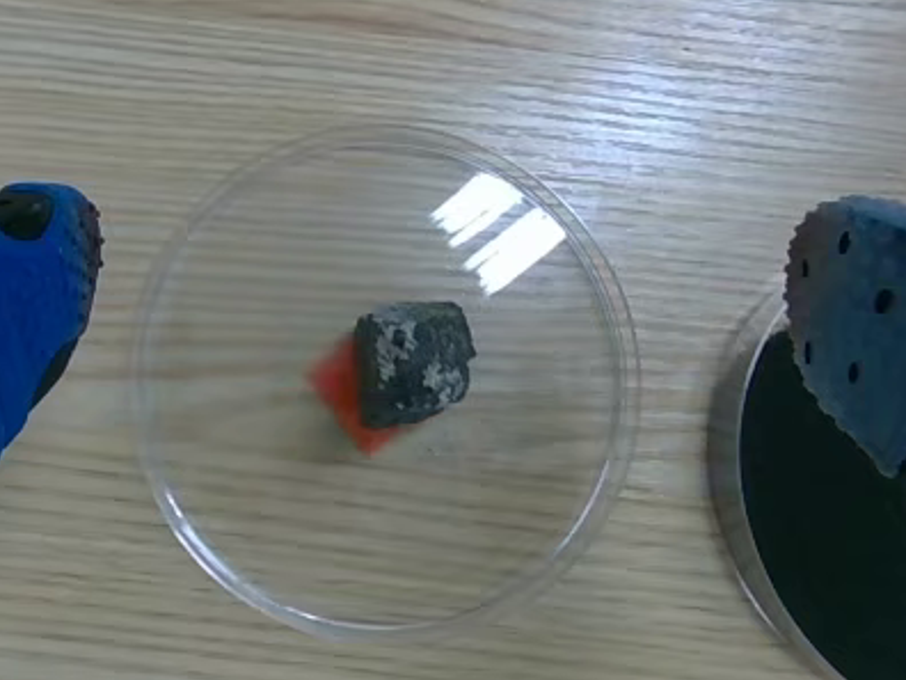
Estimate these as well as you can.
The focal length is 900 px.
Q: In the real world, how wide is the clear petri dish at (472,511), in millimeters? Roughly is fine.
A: about 96 mm
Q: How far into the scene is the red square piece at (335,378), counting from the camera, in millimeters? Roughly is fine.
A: about 171 mm
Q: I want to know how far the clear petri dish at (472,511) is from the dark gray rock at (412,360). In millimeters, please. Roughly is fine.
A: about 37 mm
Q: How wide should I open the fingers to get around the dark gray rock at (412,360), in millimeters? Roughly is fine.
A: about 20 mm
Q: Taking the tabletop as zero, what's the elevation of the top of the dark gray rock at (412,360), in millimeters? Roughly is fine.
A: about 23 mm
